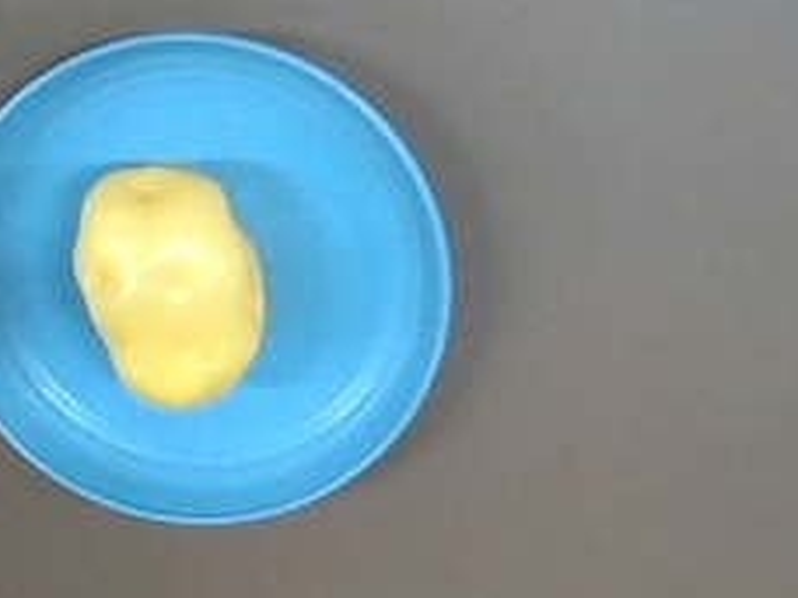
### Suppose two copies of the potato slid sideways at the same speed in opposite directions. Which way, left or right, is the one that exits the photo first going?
Left.

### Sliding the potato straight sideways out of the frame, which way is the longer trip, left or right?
Right.

